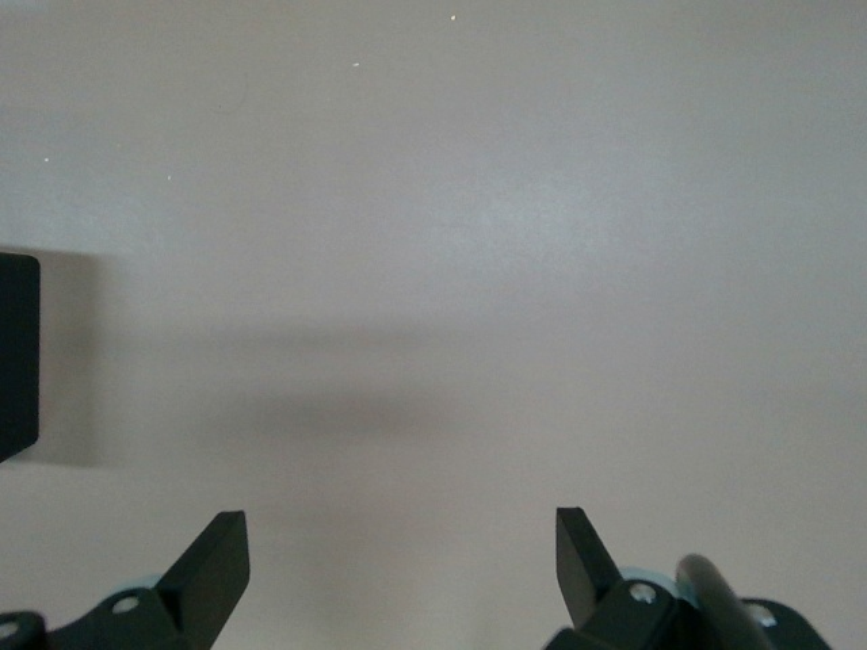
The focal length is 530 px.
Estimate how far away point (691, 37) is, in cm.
55.2
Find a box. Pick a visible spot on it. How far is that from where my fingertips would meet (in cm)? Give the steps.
Where the fingertips would meet: at (402, 518), depth ≈ 16.4 cm
Box: at (16, 355), depth ≈ 56.4 cm
Forward = object depth - fingertip depth = 56.4 - 16.4 = 40.0 cm
Right of the fingertips ≈ -44.5 cm
Down from the fingertips ≈ -2.9 cm
Distance = sqrt(forward^2 + right^2 + down^2) = sqrt(40.0^2 + (-44.5)^2 + (-2.9)^2) = 59.9 cm
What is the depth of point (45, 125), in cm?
57.7
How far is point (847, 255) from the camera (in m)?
0.573
